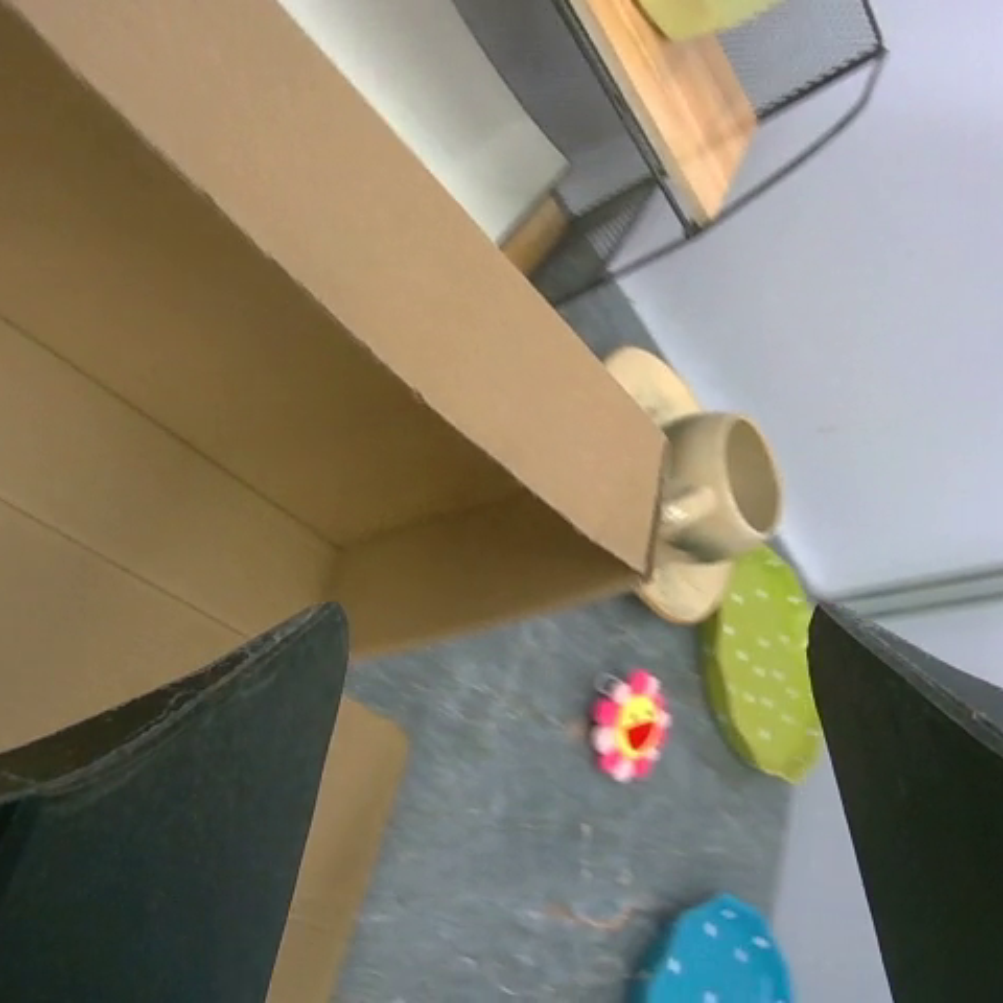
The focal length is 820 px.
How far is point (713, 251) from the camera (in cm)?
65.1
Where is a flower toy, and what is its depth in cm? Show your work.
Location: (627, 736)
Endpoints: (631, 673), (631, 780)
Size in the image = 780 - 673 = 107 px
Physical size: about 6.6 cm
Distance = focal length * physical size / size in the image = 820 * 6.6 / 107 = 50.6 cm
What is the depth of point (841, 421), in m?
0.724
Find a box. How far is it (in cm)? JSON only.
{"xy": [243, 385], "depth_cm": 29.7}
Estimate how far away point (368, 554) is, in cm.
36.7
